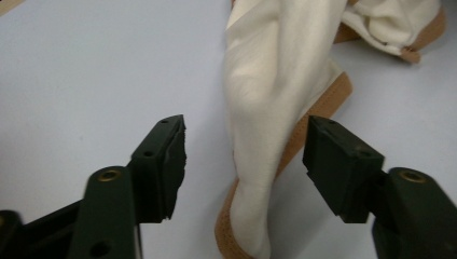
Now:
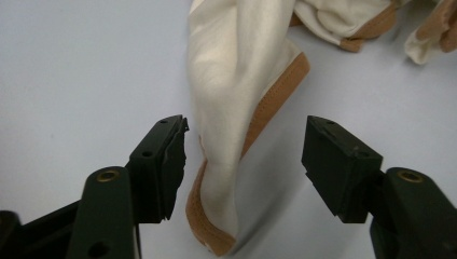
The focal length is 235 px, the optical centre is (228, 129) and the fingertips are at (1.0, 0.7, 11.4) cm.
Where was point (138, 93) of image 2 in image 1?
[170, 101]
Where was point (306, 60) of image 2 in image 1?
[348, 81]
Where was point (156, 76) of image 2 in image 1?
[189, 85]
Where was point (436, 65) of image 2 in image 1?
out of view
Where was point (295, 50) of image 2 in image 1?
[337, 69]
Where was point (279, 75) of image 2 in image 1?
[320, 94]
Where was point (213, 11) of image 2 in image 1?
[252, 25]
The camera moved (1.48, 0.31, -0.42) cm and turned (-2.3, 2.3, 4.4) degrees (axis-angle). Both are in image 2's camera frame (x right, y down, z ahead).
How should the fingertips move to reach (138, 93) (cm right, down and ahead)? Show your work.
Same point in image 1: (170, 101)
Lens distortion: small
Without the rotation = (170, 101) rotated by (2.3, -2.3, -4.4) degrees = (157, 96)
Parallax in x = 157 - 138 = 19 px
Pixels from centre = 157 - 228 = -71 px
Depth = (focal length * move right - pixels from centre * move ahead) / parallax = (235 * 1.48 - (-71) * (-0.42)) / 19 = (347.8 - 29.82) / 19 = 317.98 / 19 = 16.7 cm
Right of the camera = (x - centre x) * depth / focal length = (138 - 228) * 16.7 / 235 = -6.4 cm
Down from the camera = (y - centre y) * depth / focal length = (93 - 129) * 16.7 / 235 = -2.6 cm
Offset = (right, down, depth) - fingertips = (-6.4, -2.6, 16.7) - (1.0, 0.7, 11.4) = (-7.4, -3.3, 5.3) cm
Between the fingers? no
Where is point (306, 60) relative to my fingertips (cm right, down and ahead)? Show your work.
Same point in image 1: (348, 81)
Lens distortion: small
Without the rotation = (348, 81) rotated by (2.3, -2.3, -4.4) degrees = (333, 63)
Parallax in x = 333 - 306 = 27 px
Pixels from centre = 333 - 228 = 105 px
Depth = (focal length * move right - pixels from centre * move ahead) / parallax = (235 * 1.48 - 105 * (-0.42)) / 27 = (347.8 - (-44.1)) / 27 = 391.9 / 27 = 14.5 cm
Right of the camera = (x - centre x) * depth / focal length = (306 - 228) * 14.5 / 235 = 4.8 cm
Down from the camera = (y - centre y) * depth / focal length = (60 - 129) * 14.5 / 235 = -4.3 cm
Offset = (right, down, depth) - fingertips = (4.8, -4.3, 14.5) - (1.0, 0.7, 11.4) = (3.8, -5.0, 3.1) cm
Between the fingers? no
